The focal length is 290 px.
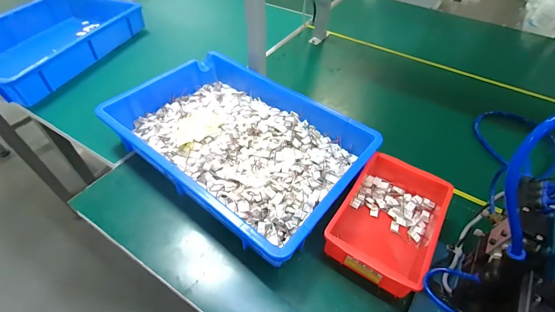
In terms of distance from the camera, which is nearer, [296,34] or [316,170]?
[316,170]

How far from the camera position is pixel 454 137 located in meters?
0.719

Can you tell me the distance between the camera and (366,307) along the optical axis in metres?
0.386

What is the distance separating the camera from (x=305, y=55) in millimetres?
837

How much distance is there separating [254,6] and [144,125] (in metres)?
0.317

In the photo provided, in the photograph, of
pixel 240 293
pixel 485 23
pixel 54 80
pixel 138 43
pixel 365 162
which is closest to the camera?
pixel 240 293

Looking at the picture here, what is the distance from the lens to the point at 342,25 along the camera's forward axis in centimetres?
121.1

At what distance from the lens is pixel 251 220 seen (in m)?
0.438

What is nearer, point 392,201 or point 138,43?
point 392,201

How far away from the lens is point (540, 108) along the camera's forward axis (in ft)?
1.995

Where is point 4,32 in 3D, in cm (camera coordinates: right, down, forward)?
(-72.5, -32.9, 76.7)

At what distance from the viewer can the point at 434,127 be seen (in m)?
0.758

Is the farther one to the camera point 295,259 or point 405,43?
point 405,43

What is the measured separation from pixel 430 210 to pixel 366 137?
0.157m

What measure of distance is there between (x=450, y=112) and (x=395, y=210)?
0.420 m

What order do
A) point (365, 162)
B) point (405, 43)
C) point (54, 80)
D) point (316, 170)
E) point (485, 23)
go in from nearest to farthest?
1. point (365, 162)
2. point (316, 170)
3. point (54, 80)
4. point (485, 23)
5. point (405, 43)

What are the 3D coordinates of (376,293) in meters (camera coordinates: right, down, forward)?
(0.137, 0.190, 0.400)

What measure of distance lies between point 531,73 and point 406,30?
45.7 centimetres

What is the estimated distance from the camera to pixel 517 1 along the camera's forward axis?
1.153 metres

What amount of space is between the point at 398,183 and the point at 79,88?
77.3 cm

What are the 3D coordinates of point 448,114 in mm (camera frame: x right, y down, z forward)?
(442, -108, 746)

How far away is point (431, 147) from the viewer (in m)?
0.748

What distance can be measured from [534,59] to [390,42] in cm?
48.7
